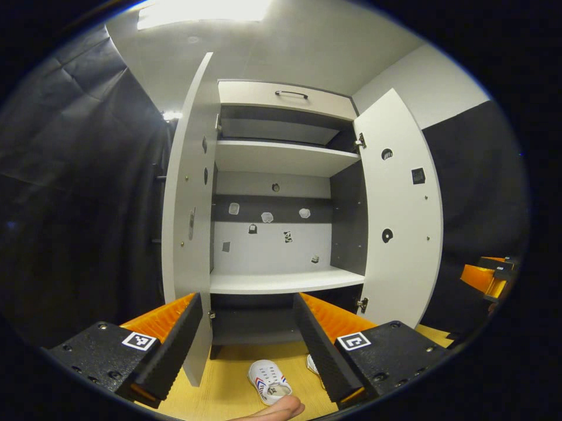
[request] If I'm looking through this camera, how far away is the spot at pixel (x=196, y=200) (centimeters)? Round it.
[reply] 27 centimeters, roughly.
[request] Based on this photo, what's the distance between the spot at pixel (x=307, y=214) and the white shoe cabinet at pixel (x=277, y=281) (centimeters)? Round it.
[reply] About 35 centimeters apart.
[request] The spot at pixel (x=360, y=275) nearer to the lens than the spot at pixel (x=307, y=214)? Write 1 for yes and 0 for no.
[reply] 1
[request] How far is the white shoe cabinet at pixel (x=277, y=281) from me, looking through this camera (centimeters)? Round it.
[reply] Maybe 52 centimeters.
[request] If you stretched a string from the spot at pixel (x=274, y=88) straight to the spot at pixel (x=360, y=275), how long would it be (centimeters)? Round it.
[reply] About 75 centimeters.
[request] How far does the camera sit from the spot at pixel (x=173, y=257) (centimeters)? Round it.
[reply] Close to 17 centimeters.
[request] Which is nearer to us in this shot, the spot at pixel (x=274, y=88) or the spot at pixel (x=384, y=309)?
[reply] The spot at pixel (x=384, y=309), by the look of it.
[request] Estimate the true distance between the spot at pixel (x=198, y=88) and the spot at pixel (x=196, y=200). (Unit: centimeters) Round it.
[reply] Around 21 centimeters.
